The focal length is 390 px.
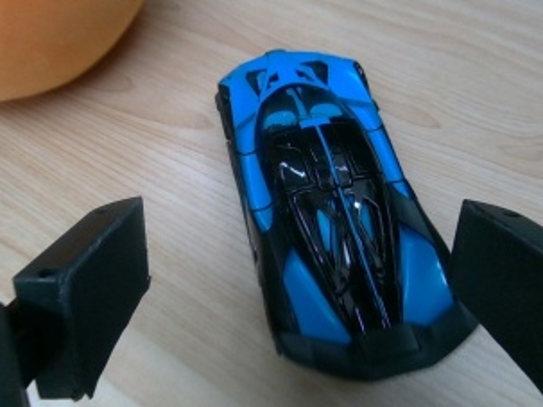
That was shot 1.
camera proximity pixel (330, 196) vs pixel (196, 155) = pixel (330, 196)
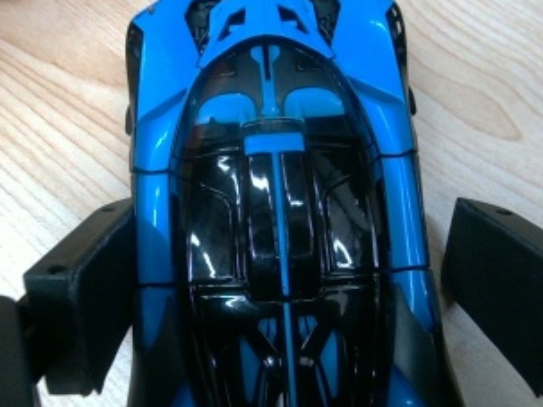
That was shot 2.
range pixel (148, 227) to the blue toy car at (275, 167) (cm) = 2.8
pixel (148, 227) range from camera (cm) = 7.6
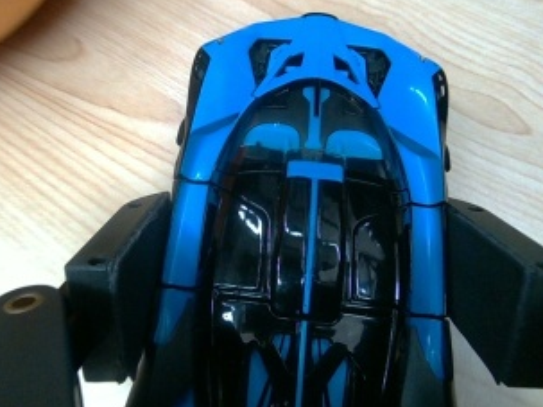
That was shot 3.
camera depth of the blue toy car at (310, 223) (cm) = 8.0
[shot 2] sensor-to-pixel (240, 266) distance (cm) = 7.2
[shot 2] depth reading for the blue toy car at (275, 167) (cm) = 7.5
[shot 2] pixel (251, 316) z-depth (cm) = 7.1
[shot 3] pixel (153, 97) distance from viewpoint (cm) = 13.5
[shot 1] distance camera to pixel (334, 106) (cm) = 16.3
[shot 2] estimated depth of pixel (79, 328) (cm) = 6.1
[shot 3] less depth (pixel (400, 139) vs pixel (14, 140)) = pixel (400, 139)
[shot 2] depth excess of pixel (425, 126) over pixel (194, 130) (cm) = 3.3
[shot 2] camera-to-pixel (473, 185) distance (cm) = 10.9
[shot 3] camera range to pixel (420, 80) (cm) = 9.0
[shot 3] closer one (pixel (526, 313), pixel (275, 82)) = pixel (526, 313)
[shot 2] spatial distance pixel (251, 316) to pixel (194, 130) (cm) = 3.9
